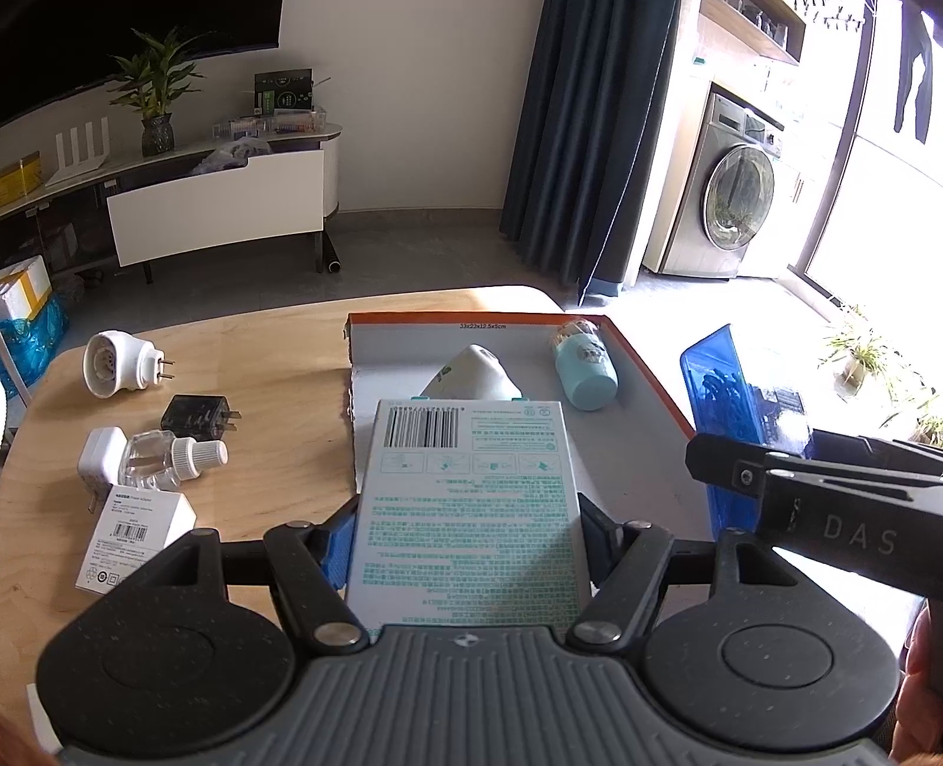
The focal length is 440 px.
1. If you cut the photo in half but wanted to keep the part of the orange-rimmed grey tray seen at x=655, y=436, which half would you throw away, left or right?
left
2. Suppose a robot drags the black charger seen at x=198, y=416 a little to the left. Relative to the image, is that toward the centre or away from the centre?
away from the centre
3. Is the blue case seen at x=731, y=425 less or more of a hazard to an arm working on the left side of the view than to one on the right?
less
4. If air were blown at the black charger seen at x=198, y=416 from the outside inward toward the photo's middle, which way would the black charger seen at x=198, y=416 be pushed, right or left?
right
